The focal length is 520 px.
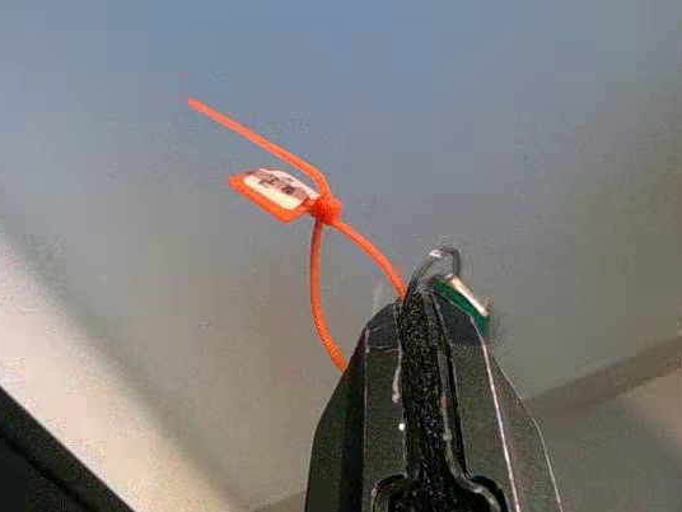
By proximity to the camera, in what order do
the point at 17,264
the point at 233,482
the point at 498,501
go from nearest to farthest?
the point at 498,501 < the point at 17,264 < the point at 233,482

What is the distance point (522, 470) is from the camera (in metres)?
0.07

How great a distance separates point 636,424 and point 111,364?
2.740 feet

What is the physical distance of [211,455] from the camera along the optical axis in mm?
795

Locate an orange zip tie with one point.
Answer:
[320,248]

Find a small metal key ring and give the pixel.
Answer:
(437,257)

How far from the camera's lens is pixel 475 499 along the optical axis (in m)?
0.06

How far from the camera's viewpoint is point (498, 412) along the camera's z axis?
7.2 cm

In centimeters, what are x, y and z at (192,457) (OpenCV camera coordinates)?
(-22.2, 30.3, 78.4)

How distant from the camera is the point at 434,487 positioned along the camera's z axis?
0.212 ft

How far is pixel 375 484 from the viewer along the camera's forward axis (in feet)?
0.21

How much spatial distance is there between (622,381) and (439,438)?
3.270 feet

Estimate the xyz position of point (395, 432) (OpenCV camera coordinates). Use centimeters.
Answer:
(0.7, 2.4, 7.1)

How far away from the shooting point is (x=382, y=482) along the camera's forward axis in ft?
0.22

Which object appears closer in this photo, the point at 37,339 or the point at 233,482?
the point at 37,339

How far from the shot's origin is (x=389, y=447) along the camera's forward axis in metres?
0.07

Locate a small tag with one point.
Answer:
(278, 186)

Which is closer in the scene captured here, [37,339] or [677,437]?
[37,339]
